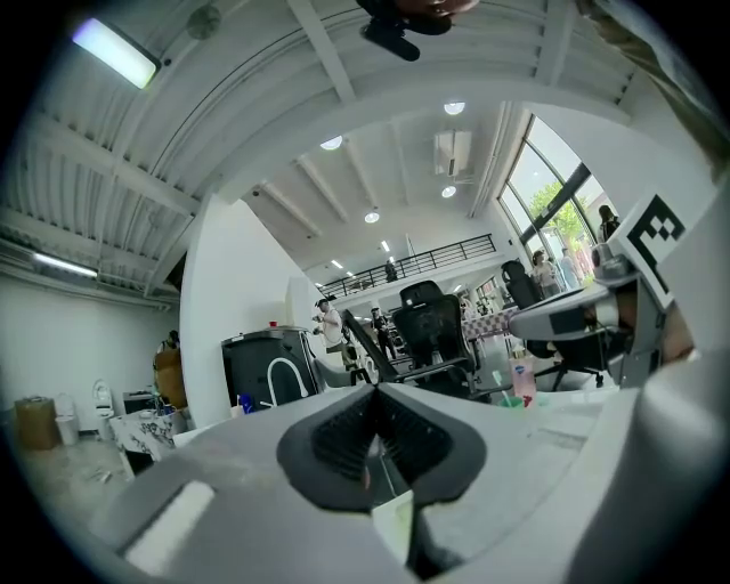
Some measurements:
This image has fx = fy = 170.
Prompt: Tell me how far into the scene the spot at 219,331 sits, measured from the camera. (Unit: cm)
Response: 107.6 cm

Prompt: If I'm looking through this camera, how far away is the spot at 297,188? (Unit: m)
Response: 4.975 m

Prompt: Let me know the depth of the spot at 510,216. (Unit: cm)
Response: 450.6 cm

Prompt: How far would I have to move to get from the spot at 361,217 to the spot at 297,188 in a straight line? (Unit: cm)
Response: 286.7 cm

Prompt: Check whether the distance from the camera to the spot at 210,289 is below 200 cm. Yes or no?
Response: yes

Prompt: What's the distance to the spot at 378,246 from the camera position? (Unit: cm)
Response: 688.7 cm

